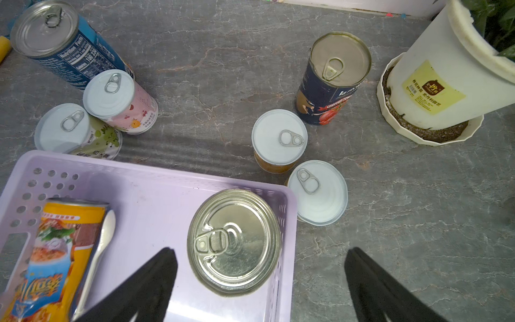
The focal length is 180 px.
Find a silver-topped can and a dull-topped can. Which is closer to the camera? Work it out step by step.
Silver-topped can: pixel (233, 233), depth ≈ 16.6 cm
Dull-topped can: pixel (117, 101), depth ≈ 26.0 cm
Comparison: 16.6 < 26.0
Answer: silver-topped can
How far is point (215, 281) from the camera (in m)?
0.155
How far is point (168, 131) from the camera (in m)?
0.309
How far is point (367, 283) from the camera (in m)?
0.078
